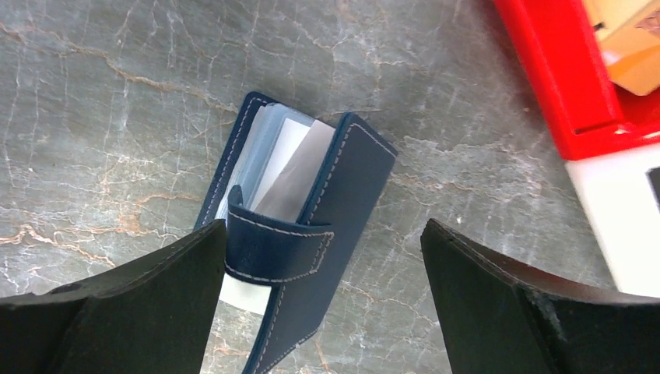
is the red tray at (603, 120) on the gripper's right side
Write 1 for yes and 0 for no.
1
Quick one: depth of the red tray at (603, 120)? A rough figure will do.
approximately 6 in
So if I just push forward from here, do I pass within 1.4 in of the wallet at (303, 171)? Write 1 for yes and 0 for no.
1
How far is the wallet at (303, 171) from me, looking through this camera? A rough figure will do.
approximately 6 in
